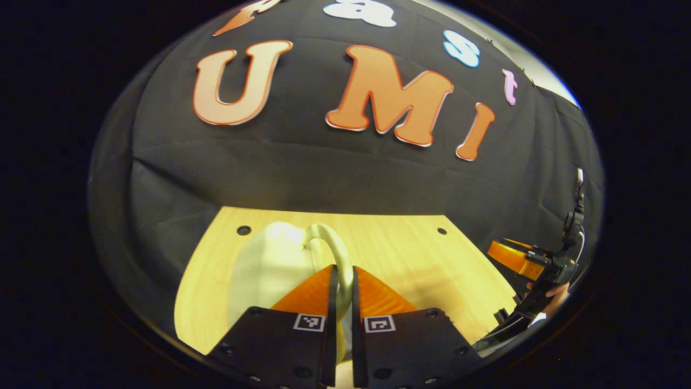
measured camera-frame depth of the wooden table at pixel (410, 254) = 60.0 cm
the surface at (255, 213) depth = 67.2 cm
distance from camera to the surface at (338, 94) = 40.5 cm
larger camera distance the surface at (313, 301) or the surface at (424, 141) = The surface at (424, 141)
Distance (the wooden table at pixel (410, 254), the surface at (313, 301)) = 60.8 cm
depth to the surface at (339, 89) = 39.7 cm
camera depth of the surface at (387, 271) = 51.2 cm
